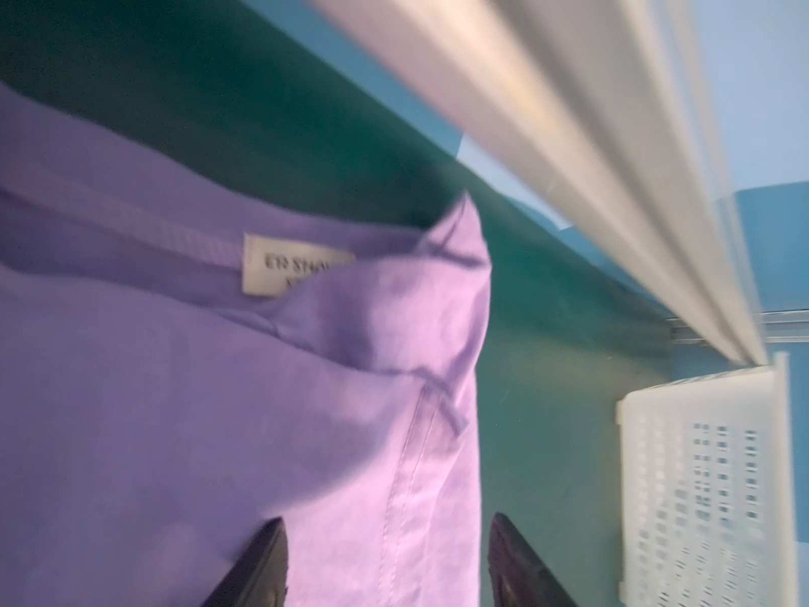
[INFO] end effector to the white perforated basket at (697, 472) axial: 121 mm.
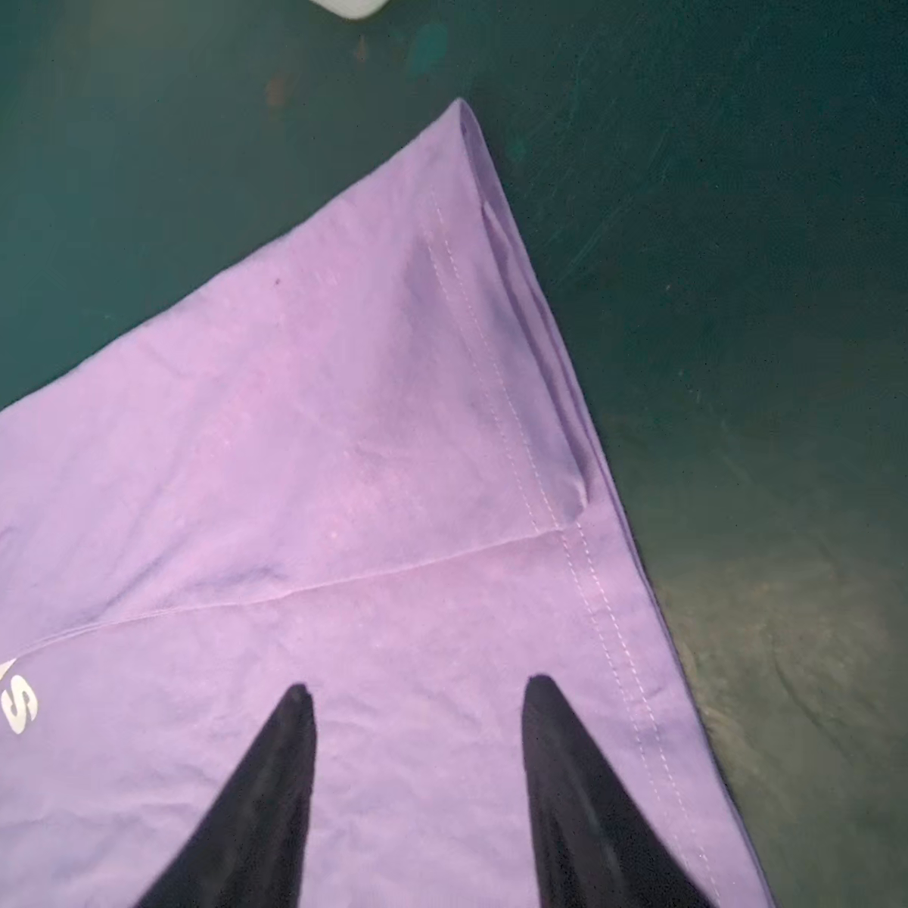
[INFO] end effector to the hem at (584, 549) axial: 75 mm.
